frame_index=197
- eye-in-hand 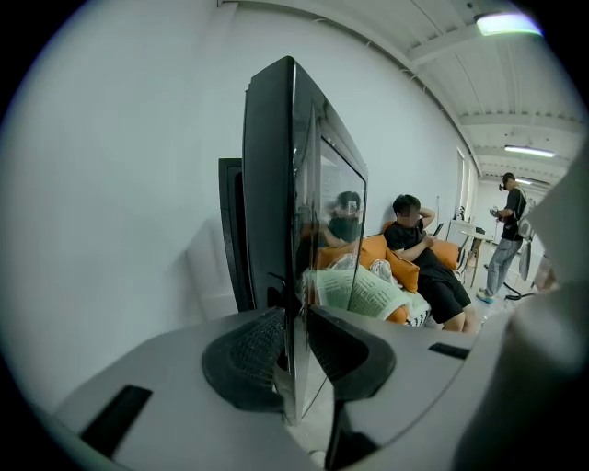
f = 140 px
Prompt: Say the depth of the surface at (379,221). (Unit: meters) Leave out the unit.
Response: 1.083

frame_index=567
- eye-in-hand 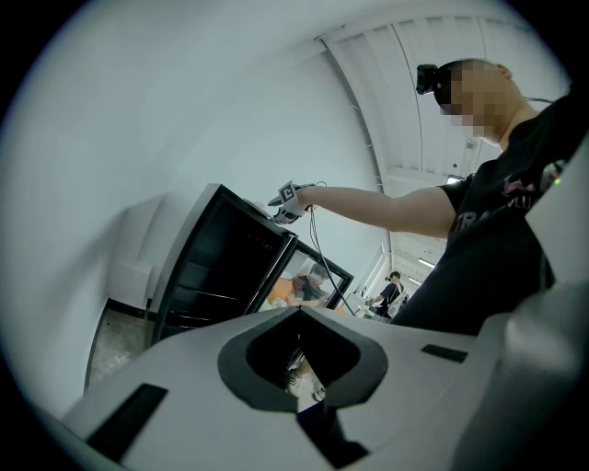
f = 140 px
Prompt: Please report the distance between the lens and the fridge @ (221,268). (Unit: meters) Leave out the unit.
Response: 0.720

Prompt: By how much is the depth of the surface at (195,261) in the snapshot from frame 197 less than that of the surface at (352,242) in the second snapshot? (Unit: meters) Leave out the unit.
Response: 1.507

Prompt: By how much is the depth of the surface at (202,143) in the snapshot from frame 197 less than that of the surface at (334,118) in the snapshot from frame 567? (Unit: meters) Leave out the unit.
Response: 0.618

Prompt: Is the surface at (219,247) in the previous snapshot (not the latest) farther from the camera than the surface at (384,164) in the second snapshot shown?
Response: no

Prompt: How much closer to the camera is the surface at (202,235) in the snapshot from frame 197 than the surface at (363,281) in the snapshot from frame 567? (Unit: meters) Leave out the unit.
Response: 2.916

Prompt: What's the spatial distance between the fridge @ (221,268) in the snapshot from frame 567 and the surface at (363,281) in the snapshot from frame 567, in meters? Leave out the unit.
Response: 3.853

